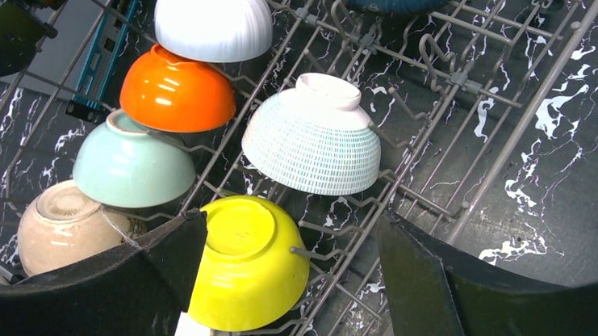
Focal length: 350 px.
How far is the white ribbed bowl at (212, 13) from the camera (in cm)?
32.9
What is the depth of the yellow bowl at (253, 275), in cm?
26.1
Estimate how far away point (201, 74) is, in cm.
33.7
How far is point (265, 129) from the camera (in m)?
0.248
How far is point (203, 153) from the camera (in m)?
0.444
